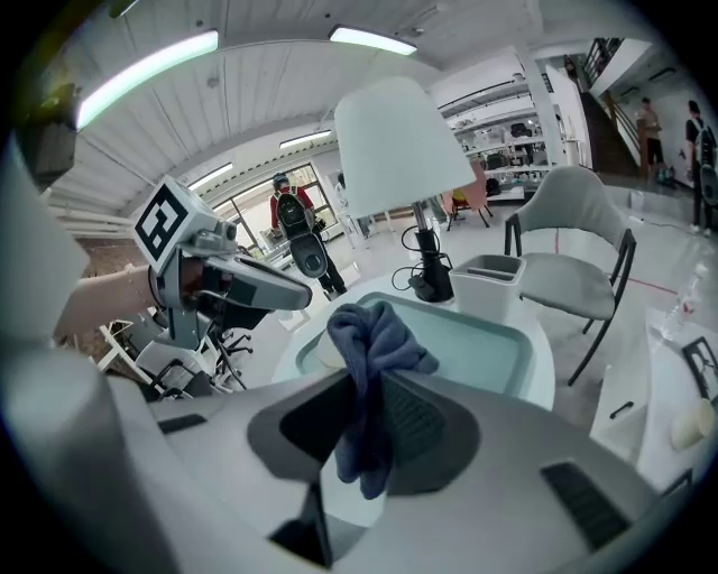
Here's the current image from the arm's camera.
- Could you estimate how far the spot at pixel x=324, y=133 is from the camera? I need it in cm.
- Approximately 277.0 centimeters.
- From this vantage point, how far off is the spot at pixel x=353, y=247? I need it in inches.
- Its depth is about 132.1 inches.
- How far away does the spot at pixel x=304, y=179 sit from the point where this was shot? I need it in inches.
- Around 157.0 inches.
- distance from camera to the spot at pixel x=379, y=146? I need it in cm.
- It's roughly 17.5 centimeters from the lens.
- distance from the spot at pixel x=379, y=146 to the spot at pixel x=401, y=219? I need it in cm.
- Looks like 391.4 centimeters.
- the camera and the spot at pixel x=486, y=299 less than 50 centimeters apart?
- yes
